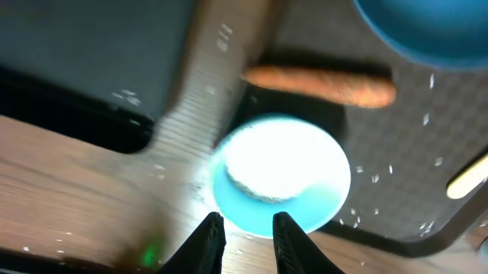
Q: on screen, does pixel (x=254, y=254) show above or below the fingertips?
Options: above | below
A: below
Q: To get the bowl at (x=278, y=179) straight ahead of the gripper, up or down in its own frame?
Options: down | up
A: down
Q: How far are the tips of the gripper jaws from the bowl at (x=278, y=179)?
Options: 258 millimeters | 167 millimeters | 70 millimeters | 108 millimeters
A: 167 millimeters
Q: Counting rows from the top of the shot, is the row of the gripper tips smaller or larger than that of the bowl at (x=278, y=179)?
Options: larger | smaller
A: larger
